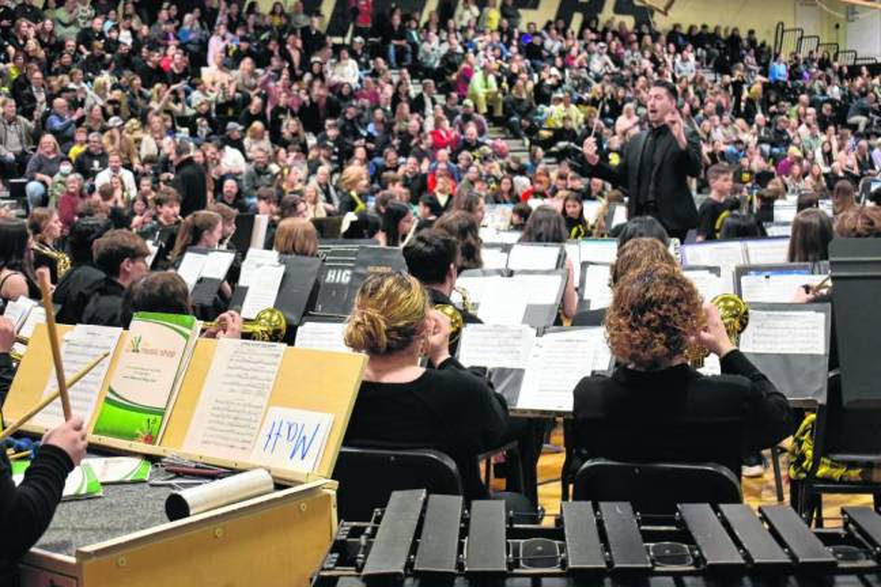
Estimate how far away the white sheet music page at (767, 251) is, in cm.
632.0
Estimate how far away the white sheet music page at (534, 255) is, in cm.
677.0
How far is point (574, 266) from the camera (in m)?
7.094
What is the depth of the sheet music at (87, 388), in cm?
350.6
